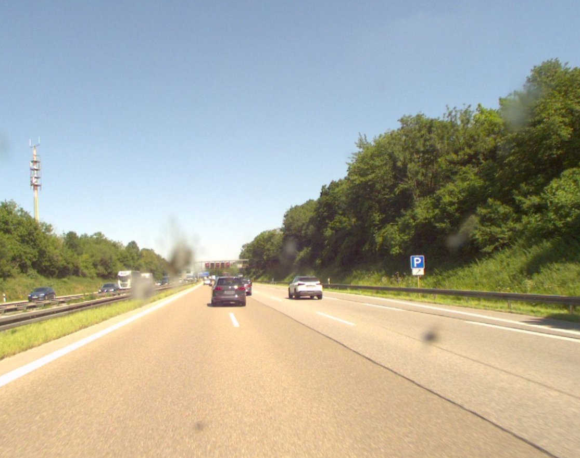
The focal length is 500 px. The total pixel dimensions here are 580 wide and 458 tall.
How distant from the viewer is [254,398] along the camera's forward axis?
6.14 metres

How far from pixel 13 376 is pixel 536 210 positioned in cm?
3573

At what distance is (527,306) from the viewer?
22268 mm

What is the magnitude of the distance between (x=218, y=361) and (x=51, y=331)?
577cm

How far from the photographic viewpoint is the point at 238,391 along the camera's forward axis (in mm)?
6499

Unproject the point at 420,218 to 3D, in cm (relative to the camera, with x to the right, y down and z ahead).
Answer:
(1055, -68, 4575)

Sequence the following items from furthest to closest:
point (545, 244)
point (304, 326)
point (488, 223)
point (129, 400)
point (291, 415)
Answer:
point (488, 223) > point (545, 244) > point (304, 326) > point (129, 400) > point (291, 415)

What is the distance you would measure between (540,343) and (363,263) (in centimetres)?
5752

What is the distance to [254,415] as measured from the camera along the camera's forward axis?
5.40 m

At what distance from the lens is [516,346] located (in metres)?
11.3

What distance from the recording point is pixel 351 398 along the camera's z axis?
20.8 feet

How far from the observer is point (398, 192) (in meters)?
58.7

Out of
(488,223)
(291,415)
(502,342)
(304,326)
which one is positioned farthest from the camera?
(488,223)

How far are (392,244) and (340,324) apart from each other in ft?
132

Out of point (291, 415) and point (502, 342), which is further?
point (502, 342)

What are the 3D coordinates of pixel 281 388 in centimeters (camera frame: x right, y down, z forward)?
(-15, 216, 681)

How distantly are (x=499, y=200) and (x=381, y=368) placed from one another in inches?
1375

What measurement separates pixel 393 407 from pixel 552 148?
37.4m

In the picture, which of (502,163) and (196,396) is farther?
(502,163)

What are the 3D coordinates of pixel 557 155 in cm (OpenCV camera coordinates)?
(1758, -469, 3860)

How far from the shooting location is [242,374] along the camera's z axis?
25.4ft

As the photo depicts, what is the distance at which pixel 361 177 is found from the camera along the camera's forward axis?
200 ft

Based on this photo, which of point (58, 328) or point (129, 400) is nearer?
point (129, 400)
